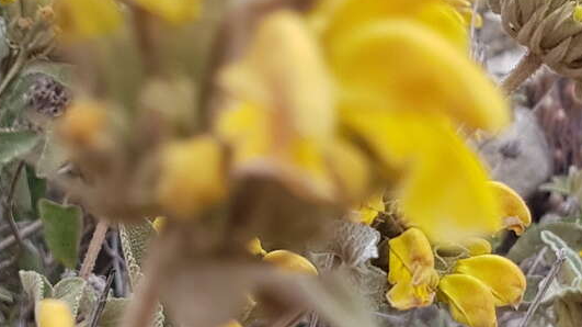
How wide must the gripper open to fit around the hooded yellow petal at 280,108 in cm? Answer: 1.3 cm
